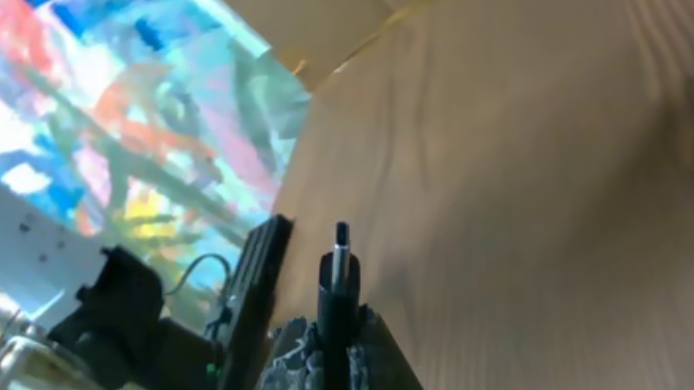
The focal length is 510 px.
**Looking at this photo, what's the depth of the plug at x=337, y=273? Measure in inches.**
Roughly 3.4in

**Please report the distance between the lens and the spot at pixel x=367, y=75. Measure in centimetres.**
Roughly 73.9cm

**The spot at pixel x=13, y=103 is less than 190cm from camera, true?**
Yes

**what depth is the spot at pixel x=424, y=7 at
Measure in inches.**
Roughly 29.2in

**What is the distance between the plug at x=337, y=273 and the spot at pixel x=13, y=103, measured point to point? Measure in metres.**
Roughly 1.298m

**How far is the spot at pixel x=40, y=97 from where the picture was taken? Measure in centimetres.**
Roughly 108.6cm

